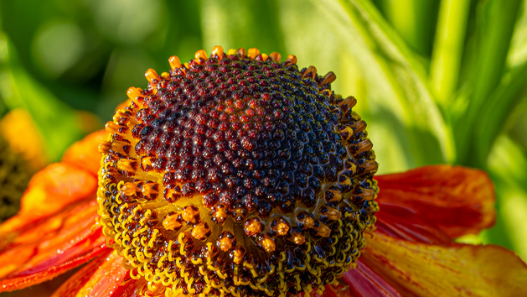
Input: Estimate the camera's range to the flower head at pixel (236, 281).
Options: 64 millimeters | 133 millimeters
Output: 133 millimeters
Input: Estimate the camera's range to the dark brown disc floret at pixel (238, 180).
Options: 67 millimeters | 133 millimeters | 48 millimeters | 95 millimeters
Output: 133 millimeters
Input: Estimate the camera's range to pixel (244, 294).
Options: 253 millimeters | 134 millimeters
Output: 134 millimeters
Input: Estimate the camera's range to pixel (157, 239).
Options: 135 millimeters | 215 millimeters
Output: 135 millimeters
